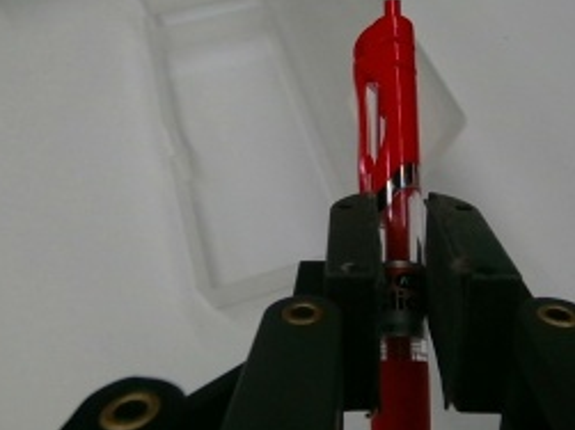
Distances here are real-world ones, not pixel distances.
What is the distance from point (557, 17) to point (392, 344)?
0.979ft

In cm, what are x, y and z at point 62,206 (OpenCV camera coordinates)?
(-10.8, -0.4, 25.8)

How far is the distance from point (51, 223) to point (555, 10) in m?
0.316

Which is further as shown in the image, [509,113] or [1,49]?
[1,49]

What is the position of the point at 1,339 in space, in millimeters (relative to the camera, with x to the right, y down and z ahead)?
(-119, 52, 226)

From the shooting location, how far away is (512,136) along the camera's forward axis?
24.9 cm

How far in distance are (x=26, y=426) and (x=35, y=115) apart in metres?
0.166

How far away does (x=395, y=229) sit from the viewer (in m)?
0.091

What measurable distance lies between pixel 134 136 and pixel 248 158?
0.214 ft

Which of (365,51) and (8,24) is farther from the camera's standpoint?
(8,24)

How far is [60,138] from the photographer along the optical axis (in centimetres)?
28.2

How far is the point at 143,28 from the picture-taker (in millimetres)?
322

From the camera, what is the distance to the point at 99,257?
0.791 feet

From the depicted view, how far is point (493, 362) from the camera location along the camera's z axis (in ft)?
0.220

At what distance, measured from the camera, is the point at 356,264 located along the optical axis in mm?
73

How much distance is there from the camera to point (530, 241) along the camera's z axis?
218mm

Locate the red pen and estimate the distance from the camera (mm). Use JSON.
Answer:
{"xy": [388, 117], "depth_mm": 97}
